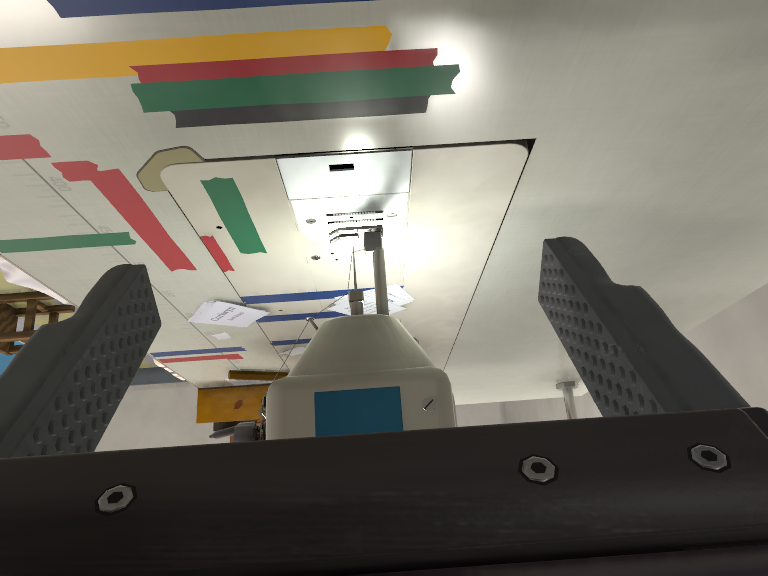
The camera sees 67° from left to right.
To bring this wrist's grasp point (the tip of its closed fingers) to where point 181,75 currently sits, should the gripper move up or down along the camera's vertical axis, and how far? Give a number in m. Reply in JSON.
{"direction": "up", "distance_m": 0.078}

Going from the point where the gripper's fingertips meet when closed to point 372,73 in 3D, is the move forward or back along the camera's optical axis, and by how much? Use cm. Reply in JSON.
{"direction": "forward", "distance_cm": 6.1}

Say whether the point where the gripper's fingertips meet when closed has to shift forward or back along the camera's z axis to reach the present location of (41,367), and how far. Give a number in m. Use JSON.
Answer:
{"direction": "back", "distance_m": 0.048}

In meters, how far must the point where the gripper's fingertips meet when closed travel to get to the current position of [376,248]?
0.156

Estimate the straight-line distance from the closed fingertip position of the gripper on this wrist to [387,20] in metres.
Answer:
0.099

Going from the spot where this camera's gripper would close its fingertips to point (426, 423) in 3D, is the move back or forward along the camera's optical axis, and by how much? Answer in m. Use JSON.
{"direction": "forward", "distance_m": 0.090}

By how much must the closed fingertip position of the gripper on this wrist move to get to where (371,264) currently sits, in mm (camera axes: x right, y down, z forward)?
(2, -14, 230)

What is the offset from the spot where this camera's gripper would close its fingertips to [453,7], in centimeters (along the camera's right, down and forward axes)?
(3.4, -9.4, 3.5)

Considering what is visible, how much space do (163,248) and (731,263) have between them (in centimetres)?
40.7

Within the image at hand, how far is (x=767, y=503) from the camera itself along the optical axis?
0.064m

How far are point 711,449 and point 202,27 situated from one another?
0.642ft

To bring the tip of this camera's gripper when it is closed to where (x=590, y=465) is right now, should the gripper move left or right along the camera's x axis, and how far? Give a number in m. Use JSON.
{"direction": "right", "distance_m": 0.035}

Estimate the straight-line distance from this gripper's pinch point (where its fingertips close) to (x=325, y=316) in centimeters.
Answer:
32.6

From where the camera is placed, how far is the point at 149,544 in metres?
0.063

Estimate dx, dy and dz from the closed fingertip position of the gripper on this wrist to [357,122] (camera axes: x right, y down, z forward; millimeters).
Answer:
(-1, -70, 89)

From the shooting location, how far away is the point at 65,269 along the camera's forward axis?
36.9 cm

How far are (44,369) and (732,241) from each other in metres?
0.425

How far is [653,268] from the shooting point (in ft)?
1.448

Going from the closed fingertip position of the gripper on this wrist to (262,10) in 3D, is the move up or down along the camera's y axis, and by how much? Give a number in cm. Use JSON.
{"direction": "up", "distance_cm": 9.0}

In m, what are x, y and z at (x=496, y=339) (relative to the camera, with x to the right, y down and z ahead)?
(0.115, 0.053, 0.598)
